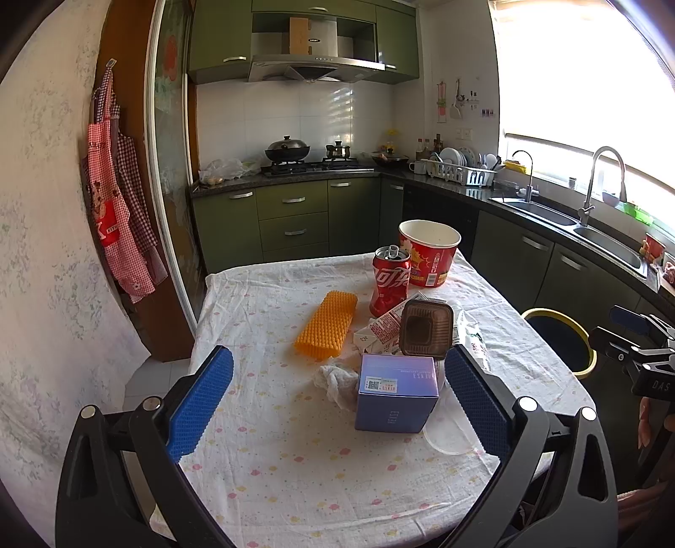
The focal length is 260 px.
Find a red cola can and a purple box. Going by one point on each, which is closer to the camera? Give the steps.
Red cola can: at (390, 280), depth ≈ 38.2 cm
Purple box: at (394, 394), depth ≈ 21.6 cm
Depths: 21.6 < 38.2
Answer: purple box
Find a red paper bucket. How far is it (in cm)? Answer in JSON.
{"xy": [430, 252], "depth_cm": 46.2}
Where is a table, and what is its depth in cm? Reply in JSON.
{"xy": [262, 455], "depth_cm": 22.5}
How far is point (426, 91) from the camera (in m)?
1.583
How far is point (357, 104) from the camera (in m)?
1.877
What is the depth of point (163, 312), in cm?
102.2
